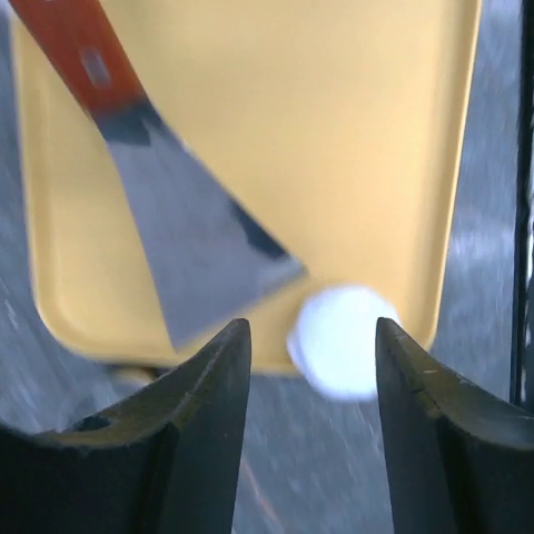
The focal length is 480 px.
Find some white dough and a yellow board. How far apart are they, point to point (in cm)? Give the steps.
White dough: at (332, 339), depth: about 25.0 cm
Yellow board: at (308, 89), depth: about 24.1 cm
Offset across the image: about 12.8 cm
Depth offset = 25.0 - 24.1 = 0.9 cm
Total distance = sqrt(offset across the image^2 + depth offset^2) = sqrt(12.8^2 + 0.9^2) = 12.8 cm
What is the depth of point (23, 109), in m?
0.242
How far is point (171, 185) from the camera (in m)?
0.254
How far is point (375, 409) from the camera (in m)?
0.289
